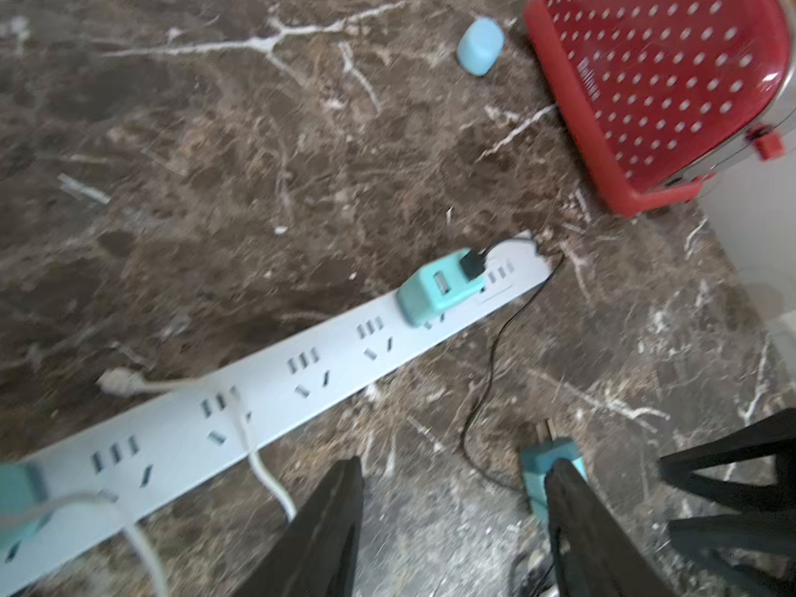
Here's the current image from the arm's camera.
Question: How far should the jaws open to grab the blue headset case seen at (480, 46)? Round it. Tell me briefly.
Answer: The blue headset case seen at (480, 46) measures 4 cm across.

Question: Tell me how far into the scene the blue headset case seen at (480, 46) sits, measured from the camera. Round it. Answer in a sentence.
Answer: The distance from the camera to the blue headset case seen at (480, 46) is 37 cm.

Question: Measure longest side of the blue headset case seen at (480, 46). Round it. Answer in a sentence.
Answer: The longest side of the blue headset case seen at (480, 46) is approximately 6 cm.

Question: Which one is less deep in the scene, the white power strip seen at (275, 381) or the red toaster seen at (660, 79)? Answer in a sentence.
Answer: Between the white power strip seen at (275, 381) and the red toaster seen at (660, 79), the one that comes first in depth is the white power strip.

